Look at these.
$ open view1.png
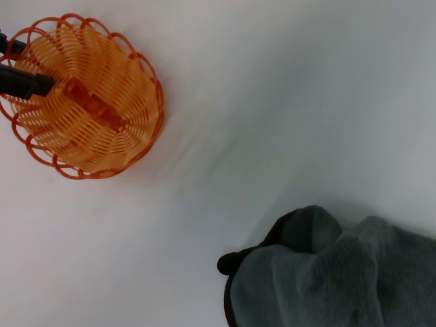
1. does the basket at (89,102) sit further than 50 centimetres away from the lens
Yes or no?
No.
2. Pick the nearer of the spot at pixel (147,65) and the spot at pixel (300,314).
the spot at pixel (300,314)
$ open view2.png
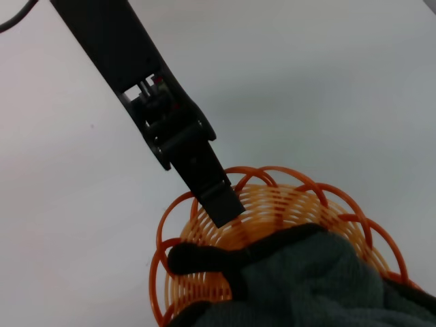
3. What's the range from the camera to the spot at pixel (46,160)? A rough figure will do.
Maybe 33 centimetres.
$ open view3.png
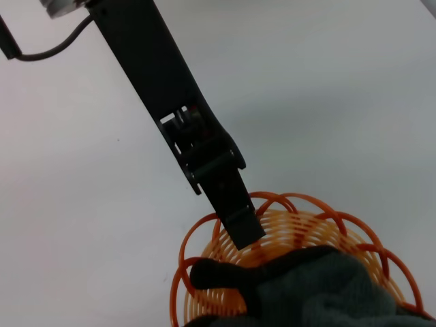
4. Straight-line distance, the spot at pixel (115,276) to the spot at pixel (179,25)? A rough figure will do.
My estimate is 24 centimetres.
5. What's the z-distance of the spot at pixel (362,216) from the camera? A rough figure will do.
Somewhere near 33 centimetres.
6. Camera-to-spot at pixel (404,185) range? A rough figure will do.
Depth: 34 centimetres.
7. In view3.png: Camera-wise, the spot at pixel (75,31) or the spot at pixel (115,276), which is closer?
That would be the spot at pixel (75,31).
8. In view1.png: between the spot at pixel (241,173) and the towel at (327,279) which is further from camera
That would be the spot at pixel (241,173).
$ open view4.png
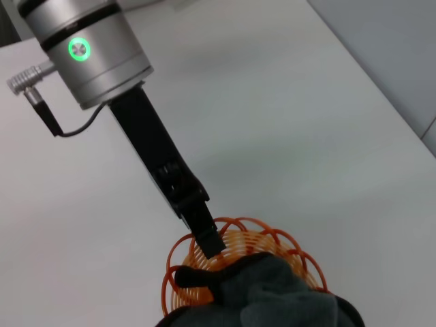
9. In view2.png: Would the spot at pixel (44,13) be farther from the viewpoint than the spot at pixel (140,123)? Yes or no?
Yes.
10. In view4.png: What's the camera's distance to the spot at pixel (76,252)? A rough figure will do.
Roughly 41 centimetres from the viewpoint.
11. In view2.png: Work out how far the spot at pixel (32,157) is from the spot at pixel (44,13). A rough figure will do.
Best guess: 12 centimetres.
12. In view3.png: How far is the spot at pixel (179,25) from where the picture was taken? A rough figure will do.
41 centimetres or so.
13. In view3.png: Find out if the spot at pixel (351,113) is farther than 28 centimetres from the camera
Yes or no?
Yes.
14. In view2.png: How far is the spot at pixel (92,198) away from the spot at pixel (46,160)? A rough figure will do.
Just about 5 centimetres.
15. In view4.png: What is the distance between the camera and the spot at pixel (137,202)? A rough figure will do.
That's 43 centimetres.
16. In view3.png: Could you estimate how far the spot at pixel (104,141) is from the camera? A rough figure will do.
Maybe 35 centimetres.
